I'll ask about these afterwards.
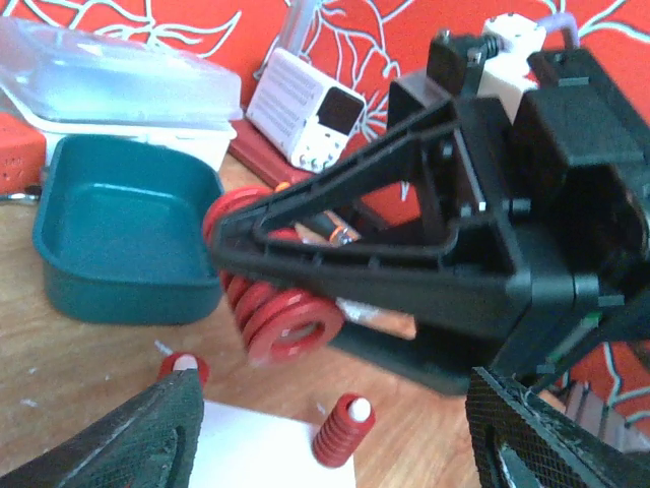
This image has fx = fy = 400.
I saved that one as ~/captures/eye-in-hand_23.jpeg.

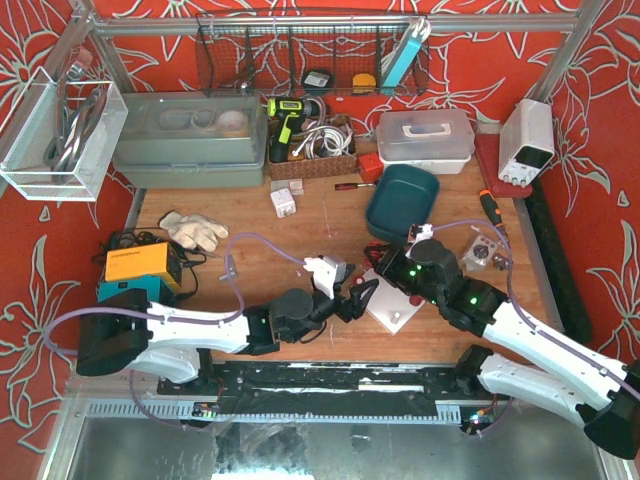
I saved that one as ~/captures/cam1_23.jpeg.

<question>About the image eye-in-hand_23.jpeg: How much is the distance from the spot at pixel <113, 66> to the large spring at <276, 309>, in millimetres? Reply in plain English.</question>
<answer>The straight-line distance between the spot at pixel <113, 66> and the large spring at <276, 309> is 449 mm.</answer>
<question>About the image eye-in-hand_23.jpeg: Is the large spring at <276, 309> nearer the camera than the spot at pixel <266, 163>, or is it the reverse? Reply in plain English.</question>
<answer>Between the large spring at <276, 309> and the spot at pixel <266, 163>, the one closer to the camera is the large spring at <276, 309>.</answer>
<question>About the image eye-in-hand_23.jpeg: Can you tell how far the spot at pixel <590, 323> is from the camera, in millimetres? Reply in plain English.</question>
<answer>The camera depth at the spot at pixel <590, 323> is 87 mm.</answer>
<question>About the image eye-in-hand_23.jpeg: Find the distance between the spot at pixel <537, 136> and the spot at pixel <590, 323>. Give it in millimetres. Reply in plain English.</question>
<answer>The actual distance between the spot at pixel <537, 136> and the spot at pixel <590, 323> is close to 43 mm.</answer>
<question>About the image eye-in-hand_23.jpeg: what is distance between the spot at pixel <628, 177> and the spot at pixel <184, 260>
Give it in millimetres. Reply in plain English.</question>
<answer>As the crow flies, the spot at pixel <628, 177> to the spot at pixel <184, 260> is 413 mm.</answer>
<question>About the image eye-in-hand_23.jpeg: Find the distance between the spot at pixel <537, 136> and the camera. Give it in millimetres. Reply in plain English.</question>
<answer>In camera coordinates, the spot at pixel <537, 136> has a depth of 87 mm.</answer>
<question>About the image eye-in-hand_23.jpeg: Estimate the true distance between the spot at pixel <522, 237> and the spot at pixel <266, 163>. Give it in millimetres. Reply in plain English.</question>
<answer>From the spot at pixel <522, 237> to the spot at pixel <266, 163> it is 603 mm.</answer>
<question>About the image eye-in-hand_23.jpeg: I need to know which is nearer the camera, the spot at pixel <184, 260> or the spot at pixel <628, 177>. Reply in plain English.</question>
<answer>Between the spot at pixel <184, 260> and the spot at pixel <628, 177>, the one more in the foreground is the spot at pixel <628, 177>.</answer>
